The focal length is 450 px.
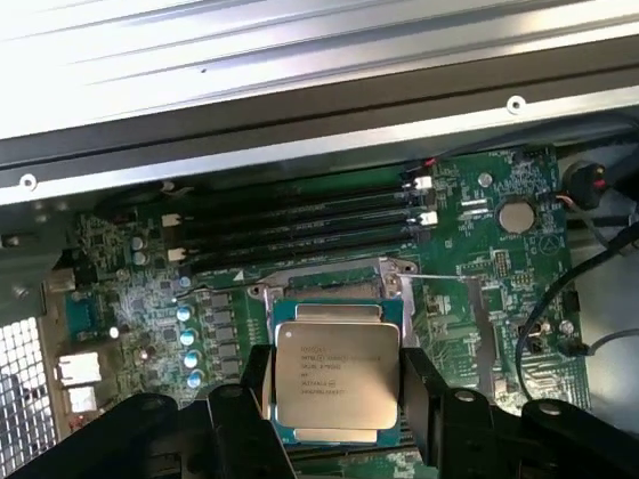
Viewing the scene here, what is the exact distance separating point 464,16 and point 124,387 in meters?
0.326

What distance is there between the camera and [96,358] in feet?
0.832

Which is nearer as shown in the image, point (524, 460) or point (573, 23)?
point (524, 460)

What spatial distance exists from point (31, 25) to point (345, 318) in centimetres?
31.2

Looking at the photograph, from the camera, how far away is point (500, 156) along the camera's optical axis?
0.903ft

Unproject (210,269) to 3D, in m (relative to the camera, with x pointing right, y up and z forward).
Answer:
(-0.068, -0.019, 0.277)

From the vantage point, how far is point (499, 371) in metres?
0.279

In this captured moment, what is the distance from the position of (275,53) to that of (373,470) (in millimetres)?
277

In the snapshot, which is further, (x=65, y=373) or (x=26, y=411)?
(x=26, y=411)

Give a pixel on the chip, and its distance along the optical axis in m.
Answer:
(334, 378), 0.140 m

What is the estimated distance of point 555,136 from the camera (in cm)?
26.2

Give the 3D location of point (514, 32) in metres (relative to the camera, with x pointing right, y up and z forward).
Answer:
(0.126, 0.135, 0.292)

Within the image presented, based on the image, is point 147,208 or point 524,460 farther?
point 147,208

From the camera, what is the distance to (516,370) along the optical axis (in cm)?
27.8

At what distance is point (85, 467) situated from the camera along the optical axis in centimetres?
7.6

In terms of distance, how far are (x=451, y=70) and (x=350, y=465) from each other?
248 millimetres

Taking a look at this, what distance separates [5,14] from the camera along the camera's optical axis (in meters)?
0.299

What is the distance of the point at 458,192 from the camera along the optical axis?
0.906 ft
